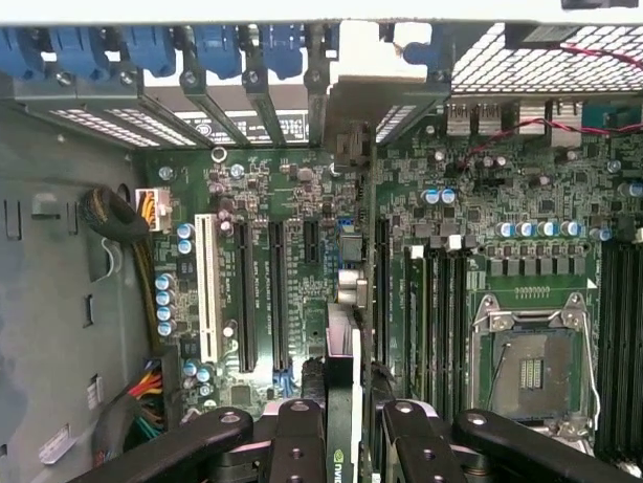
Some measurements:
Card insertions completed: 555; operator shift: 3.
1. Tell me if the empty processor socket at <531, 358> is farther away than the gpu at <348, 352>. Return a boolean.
true
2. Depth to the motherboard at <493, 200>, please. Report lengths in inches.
About 9.8in from the camera.
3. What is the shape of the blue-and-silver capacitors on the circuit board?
Round, cylindrical
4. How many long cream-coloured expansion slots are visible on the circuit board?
One slot
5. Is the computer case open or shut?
The computer case is open, with its internal components exposed.
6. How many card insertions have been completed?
A total of 555 card insertions have been completed.
